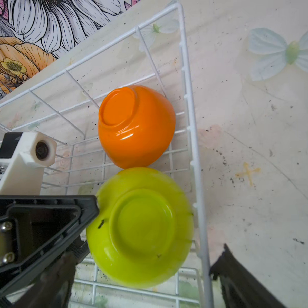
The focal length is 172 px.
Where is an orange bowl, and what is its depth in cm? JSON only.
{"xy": [136, 125], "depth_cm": 20.2}
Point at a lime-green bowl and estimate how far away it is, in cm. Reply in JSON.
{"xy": [139, 226], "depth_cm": 13.4}
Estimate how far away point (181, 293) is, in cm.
19.8
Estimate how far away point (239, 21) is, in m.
0.263
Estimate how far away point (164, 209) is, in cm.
13.4
